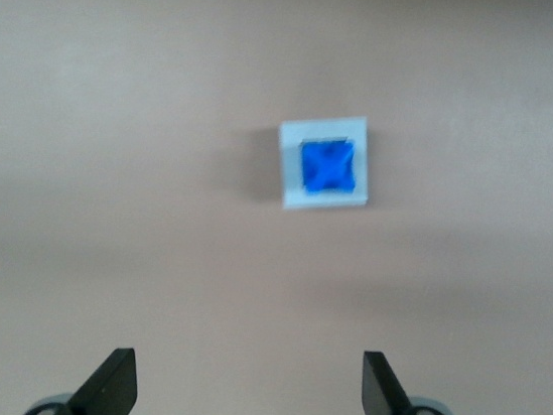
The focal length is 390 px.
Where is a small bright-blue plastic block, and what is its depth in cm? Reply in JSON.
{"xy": [326, 158], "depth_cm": 40.5}
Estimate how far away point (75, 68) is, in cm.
47.4
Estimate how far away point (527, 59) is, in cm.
47.3
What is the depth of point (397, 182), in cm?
50.2
